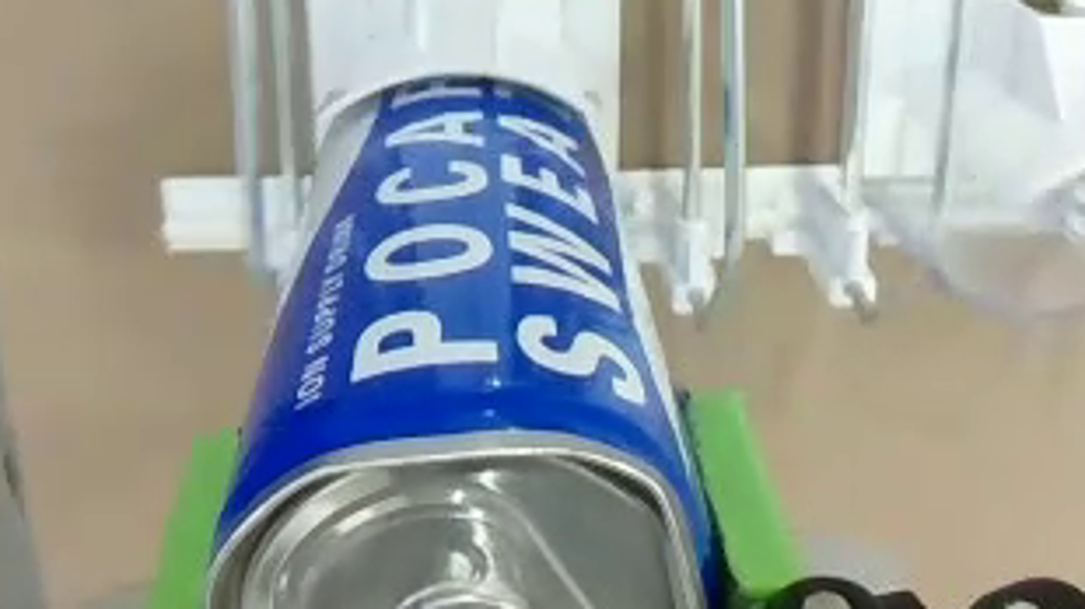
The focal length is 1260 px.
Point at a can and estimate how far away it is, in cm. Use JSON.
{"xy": [467, 561], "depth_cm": 10.8}
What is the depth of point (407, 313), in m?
0.128
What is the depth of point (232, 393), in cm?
29.4
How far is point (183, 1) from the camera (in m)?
0.266
